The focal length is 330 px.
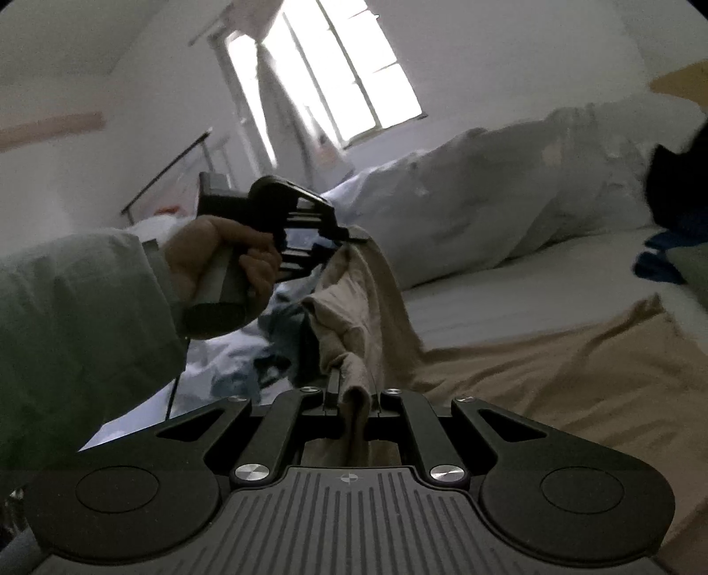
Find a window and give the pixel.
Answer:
(336, 75)

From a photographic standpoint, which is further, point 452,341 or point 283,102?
point 283,102

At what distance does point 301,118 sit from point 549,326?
134.9cm

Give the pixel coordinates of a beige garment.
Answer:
(509,381)

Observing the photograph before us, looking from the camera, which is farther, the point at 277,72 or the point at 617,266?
the point at 277,72

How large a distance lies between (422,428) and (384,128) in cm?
151.0

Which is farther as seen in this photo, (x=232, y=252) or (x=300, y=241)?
(x=300, y=241)

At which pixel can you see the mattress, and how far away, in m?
(509, 283), 0.569 m

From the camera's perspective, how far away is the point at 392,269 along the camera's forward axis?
75.3cm

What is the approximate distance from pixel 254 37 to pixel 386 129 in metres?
0.88

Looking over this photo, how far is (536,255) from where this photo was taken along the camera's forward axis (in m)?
0.64

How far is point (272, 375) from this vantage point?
0.51 m

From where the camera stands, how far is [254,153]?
160.5 cm

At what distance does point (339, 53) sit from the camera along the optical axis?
1298mm

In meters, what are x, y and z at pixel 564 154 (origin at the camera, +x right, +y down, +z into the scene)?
(0.516, -0.337, 0.613)

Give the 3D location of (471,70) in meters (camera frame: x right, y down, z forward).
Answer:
(0.505, -0.919, 1.057)

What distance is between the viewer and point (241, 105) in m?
1.52

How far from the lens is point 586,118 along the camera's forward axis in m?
0.60

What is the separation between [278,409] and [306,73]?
5.630 ft

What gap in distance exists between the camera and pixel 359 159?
4.623ft
